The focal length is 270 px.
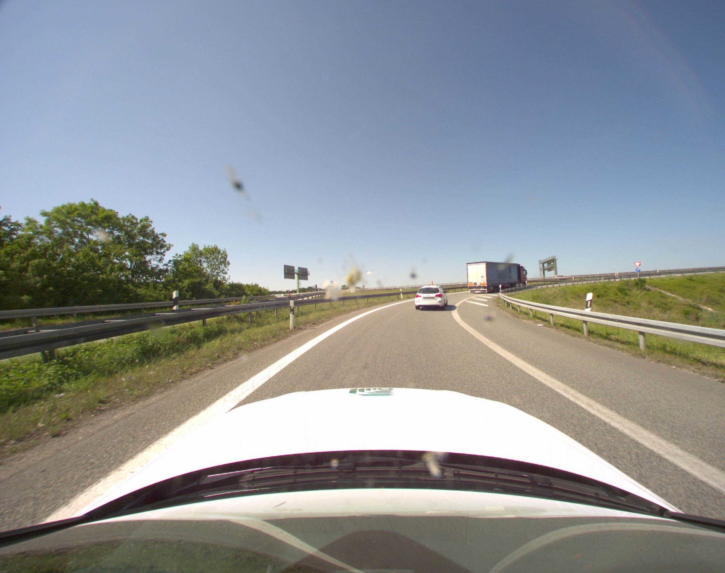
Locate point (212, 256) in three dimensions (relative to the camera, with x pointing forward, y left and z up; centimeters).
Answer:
(3307, 1892, 340)

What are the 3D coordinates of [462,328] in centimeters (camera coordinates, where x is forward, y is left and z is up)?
(976, -340, -156)

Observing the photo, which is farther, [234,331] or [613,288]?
[613,288]

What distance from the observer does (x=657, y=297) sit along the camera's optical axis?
38.6 meters

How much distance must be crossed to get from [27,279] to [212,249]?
2034 centimetres

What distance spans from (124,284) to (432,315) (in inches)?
802

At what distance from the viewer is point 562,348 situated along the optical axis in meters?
6.70

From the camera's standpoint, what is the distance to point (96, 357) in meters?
5.10

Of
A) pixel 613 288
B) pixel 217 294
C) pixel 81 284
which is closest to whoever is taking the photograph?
pixel 81 284

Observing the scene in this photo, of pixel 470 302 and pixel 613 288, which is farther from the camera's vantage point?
pixel 613 288

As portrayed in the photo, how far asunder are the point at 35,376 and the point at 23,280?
51.0 ft

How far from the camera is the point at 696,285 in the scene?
4415cm

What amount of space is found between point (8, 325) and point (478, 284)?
121 feet

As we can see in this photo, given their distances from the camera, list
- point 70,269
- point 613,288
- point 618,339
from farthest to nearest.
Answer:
point 613,288 → point 70,269 → point 618,339

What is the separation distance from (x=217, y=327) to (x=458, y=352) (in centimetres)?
724

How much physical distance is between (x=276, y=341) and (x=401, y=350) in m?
3.58

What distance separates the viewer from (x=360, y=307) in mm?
19795

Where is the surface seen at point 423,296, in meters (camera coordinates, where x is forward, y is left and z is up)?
(15.69, -3.26, -0.67)

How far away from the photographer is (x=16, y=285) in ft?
42.3

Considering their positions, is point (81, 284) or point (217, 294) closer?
point (81, 284)

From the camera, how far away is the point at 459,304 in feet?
67.4

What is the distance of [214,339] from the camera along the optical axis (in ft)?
25.0

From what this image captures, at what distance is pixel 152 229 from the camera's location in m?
26.9
